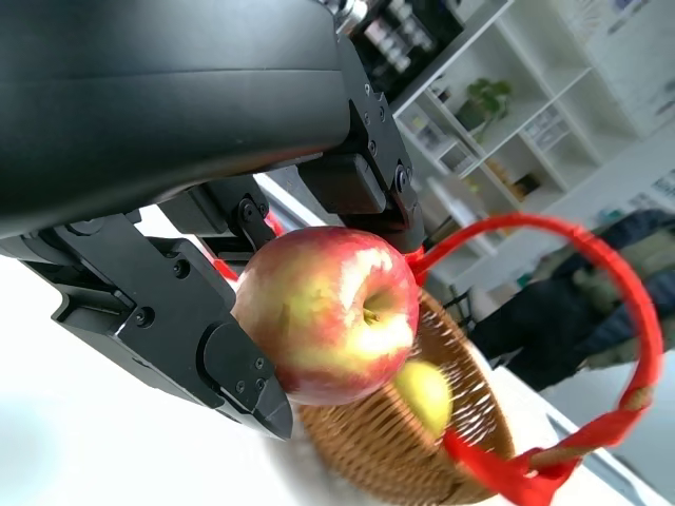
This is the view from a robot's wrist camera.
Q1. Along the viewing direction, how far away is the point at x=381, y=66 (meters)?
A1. ~3.40m

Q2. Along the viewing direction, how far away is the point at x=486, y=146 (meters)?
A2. ~3.76m

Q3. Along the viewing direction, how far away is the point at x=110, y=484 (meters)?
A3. ~0.18m

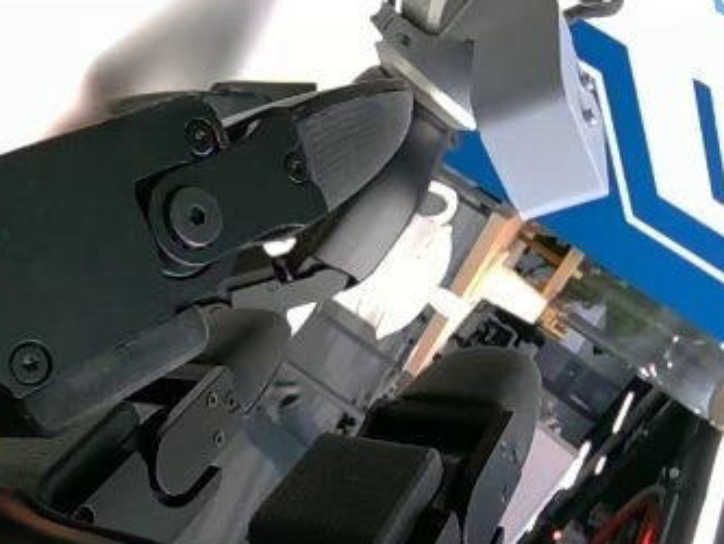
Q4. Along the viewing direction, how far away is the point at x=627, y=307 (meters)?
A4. ~1.44m

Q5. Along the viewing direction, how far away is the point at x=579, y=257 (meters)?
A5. ~1.44m

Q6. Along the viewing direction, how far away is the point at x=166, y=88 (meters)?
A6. ~0.37m

